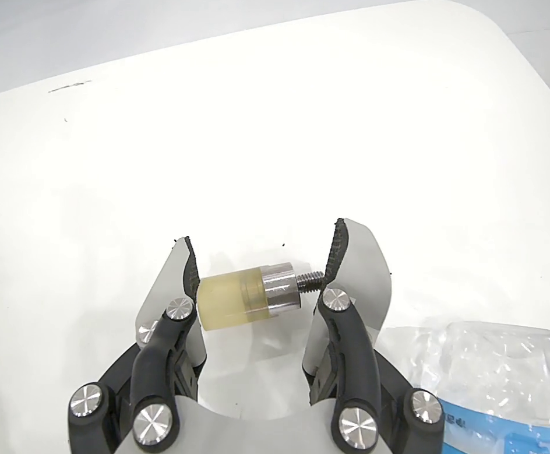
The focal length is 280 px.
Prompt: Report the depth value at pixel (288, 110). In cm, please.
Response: 19.9 centimeters

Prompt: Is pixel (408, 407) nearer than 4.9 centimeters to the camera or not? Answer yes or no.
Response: no

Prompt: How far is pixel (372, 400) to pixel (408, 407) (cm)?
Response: 1.2 centimeters

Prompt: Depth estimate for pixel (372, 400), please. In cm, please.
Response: 6.1 centimeters

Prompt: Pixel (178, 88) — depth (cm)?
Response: 21.0 centimeters

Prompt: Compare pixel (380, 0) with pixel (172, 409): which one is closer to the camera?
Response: pixel (172, 409)

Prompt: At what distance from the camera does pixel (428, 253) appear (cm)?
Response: 15.9 centimeters

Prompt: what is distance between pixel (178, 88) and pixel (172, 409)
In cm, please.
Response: 21.5 centimeters

